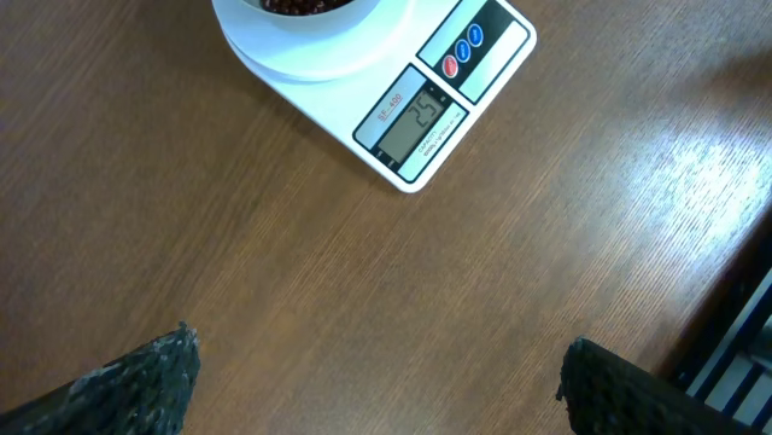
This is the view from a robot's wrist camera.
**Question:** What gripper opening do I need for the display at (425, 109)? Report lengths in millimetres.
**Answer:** about 21mm

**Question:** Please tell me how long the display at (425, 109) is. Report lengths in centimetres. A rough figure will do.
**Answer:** about 5cm

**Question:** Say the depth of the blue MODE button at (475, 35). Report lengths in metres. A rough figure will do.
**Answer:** about 0.28m

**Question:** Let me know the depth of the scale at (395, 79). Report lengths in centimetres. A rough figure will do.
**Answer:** about 28cm

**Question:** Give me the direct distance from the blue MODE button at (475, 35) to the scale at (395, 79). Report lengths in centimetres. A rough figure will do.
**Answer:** about 7cm

